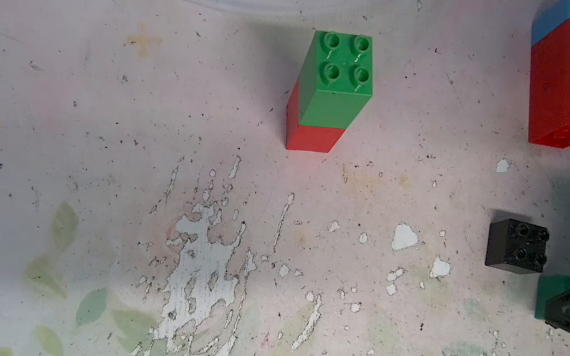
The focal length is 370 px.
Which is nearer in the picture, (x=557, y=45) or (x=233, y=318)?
(x=233, y=318)

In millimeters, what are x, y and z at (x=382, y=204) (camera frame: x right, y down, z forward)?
(71, 21, 280)

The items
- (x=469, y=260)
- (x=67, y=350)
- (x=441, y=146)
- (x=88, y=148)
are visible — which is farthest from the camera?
(x=441, y=146)

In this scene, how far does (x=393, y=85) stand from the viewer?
1.010ft

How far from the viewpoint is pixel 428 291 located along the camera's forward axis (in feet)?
0.88

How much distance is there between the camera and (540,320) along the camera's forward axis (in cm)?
28.0

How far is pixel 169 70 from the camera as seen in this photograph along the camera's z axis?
0.28m

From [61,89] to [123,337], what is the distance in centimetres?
16.5

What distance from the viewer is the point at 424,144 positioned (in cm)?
30.0

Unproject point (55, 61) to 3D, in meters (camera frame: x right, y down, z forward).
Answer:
(-0.160, -0.073, 0.265)

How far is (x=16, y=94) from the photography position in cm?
25.4

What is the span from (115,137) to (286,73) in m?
0.13

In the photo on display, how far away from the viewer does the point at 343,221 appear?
27.1 centimetres

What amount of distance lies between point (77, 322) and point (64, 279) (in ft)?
0.09

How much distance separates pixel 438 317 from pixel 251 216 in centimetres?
15.5

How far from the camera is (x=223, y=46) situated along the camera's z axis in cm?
29.1

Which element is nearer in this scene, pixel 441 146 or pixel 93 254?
pixel 93 254

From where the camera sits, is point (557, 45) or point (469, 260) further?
point (557, 45)

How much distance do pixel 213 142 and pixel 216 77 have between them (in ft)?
0.15

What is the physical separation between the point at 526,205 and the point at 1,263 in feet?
1.26

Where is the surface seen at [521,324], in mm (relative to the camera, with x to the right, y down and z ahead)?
(180, 105, 276)

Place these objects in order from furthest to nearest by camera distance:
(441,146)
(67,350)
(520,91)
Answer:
(520,91) > (441,146) > (67,350)

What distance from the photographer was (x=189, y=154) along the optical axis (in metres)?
0.26
